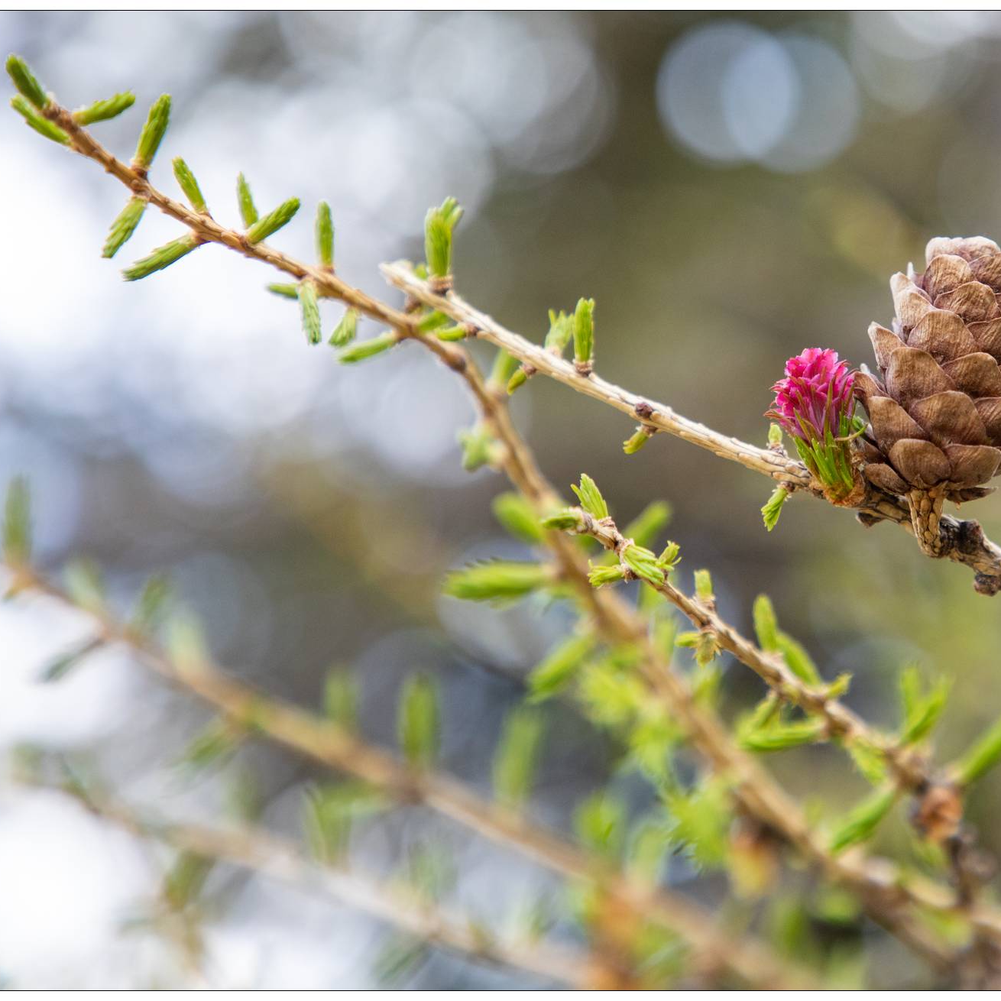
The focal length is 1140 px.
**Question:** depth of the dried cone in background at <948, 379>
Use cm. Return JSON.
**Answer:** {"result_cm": 11.9}

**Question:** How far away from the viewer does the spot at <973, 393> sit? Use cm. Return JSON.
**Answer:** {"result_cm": 12.0}

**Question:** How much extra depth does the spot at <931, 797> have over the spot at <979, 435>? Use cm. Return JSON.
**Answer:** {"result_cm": 4.4}

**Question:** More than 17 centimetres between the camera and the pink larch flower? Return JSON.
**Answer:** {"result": false}

